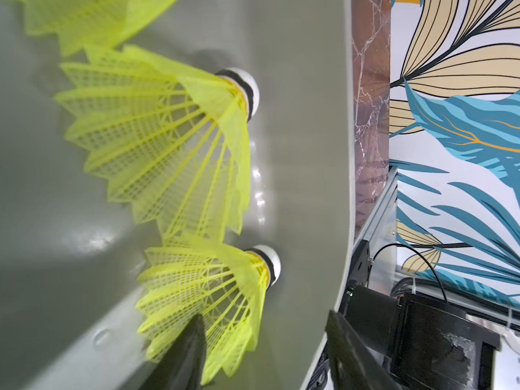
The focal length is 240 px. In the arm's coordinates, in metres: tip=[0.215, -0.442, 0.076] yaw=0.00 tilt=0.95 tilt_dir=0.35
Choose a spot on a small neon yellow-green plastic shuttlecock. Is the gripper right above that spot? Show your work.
Small neon yellow-green plastic shuttlecock: pixel (206, 278)
Spot straight below the gripper: (191, 280)
Error right in the image ≈ 0.006 m
Error up in the image ≈ 0.000 m
Image right, in the arm's axes = (cos(yaw), sin(yaw)) = (cos(0.00), sin(0.00)) = (1.000, 0.000)
Image up, in the arm's axes = (-sin(yaw), cos(yaw)) = (0.000, 1.000)
Move = error right × image right + error up × image up = 0.006 × (1.000, 0.000) + 0.000 × (0.000, 1.000) = (0.006, 0.000) m
Target = tip + move = (0.215, -0.442) + (0.006, 0.000) = (0.221, -0.442) m
Distance to move = √(0.006² + 0.000²) = 0.006 m
Lined up (within 0.02 m)? 0.006 < 0.02, so yes
